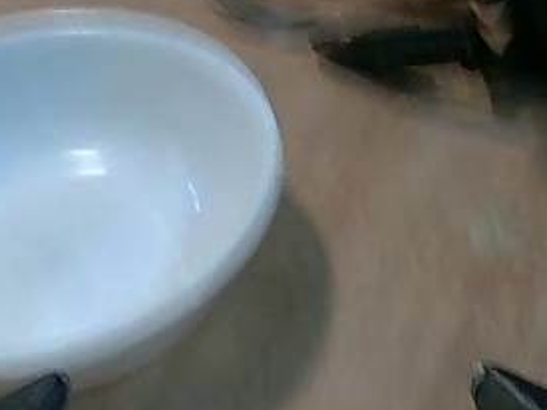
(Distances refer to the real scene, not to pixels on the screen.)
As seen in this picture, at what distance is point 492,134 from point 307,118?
0.069 metres

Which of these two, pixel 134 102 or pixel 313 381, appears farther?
pixel 134 102

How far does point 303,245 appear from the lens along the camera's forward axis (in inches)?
10.83

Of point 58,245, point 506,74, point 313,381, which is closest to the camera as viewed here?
point 313,381

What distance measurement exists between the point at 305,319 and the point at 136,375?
0.181 feet

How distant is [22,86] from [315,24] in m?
0.135

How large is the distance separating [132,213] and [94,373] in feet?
0.247

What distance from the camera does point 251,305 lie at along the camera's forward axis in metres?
0.257

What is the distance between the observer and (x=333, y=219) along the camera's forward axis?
0.284 meters

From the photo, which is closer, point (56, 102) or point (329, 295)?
point (329, 295)

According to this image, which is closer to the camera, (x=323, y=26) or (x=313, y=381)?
(x=313, y=381)

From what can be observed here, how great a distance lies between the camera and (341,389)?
0.235 m

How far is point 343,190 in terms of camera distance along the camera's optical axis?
0.294 meters

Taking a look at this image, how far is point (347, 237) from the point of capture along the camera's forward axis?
0.278 m

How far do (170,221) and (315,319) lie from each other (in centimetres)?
6.2

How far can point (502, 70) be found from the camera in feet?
1.089

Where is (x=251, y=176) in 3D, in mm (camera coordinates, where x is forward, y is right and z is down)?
(254, -7, -9)

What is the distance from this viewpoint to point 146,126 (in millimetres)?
298

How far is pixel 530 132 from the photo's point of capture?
313 millimetres

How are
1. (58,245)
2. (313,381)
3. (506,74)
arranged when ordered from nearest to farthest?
1. (313,381)
2. (58,245)
3. (506,74)

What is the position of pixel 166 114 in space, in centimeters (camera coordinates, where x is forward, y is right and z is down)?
(29.5, -3.9, -3.3)

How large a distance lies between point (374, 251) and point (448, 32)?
0.109 meters

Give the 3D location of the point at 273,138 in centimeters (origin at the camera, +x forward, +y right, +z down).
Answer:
(25.2, 0.0, -2.0)
